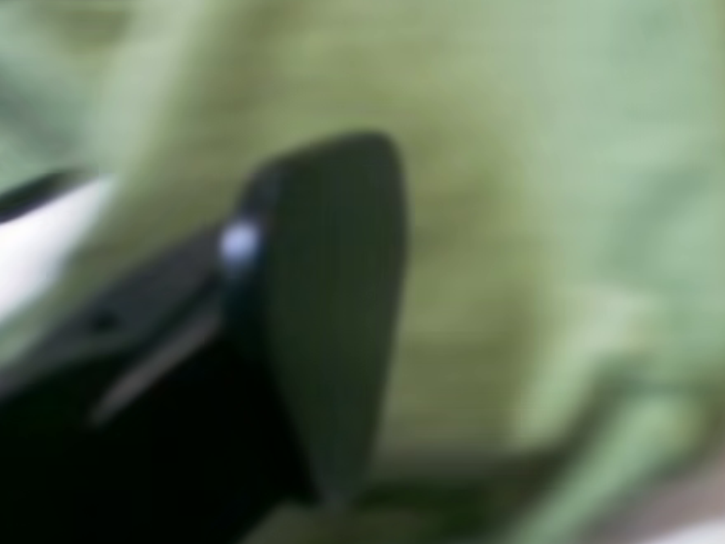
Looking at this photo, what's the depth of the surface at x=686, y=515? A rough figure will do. 0.18 m
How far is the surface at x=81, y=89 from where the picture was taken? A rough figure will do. 0.22 m
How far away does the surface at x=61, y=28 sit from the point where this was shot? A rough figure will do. 0.23 m
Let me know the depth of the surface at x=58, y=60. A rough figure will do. 0.23 m
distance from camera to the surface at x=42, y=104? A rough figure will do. 0.23 m
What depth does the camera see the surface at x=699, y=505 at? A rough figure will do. 0.18 m
